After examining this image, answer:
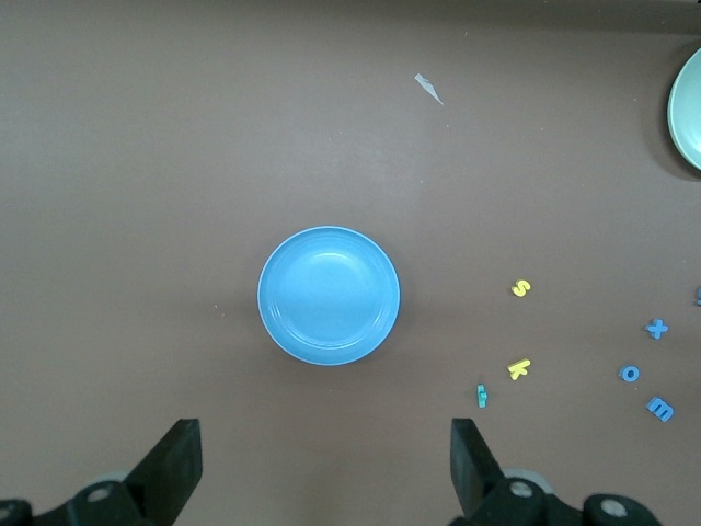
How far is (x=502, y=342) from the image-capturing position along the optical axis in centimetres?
63.2

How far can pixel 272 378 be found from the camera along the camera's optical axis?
0.629 m

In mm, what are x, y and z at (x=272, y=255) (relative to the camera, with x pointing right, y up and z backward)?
(-112, 16, -581)

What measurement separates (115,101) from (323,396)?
0.510 meters

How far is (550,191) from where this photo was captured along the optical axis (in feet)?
1.996

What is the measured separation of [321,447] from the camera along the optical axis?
643 mm

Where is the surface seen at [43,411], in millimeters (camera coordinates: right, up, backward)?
(-462, -214, -625)

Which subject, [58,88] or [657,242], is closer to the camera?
[58,88]

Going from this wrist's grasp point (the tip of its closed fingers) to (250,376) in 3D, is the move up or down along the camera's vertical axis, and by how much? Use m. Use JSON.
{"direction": "down", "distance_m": 0.099}

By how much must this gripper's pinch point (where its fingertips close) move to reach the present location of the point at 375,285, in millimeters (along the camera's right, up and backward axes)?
(41, 37, -444)

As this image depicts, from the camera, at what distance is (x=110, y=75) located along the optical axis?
0.574 meters

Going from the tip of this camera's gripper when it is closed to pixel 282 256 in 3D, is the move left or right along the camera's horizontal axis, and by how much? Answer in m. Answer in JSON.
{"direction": "left", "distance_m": 0.090}

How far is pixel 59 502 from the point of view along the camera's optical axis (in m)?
0.641

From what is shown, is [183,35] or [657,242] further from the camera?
[657,242]

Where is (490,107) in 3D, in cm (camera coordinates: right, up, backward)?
(19.1, 22.5, -59.4)

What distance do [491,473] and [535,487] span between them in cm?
1.3

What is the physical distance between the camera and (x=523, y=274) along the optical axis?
621mm

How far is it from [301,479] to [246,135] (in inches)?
20.34

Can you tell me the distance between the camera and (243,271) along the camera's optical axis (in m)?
0.610

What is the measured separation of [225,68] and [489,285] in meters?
0.481

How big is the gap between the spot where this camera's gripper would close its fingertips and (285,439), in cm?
52.4

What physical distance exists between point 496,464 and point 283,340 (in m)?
0.507

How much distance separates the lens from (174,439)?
131 millimetres

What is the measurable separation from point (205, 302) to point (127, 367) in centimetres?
15.3
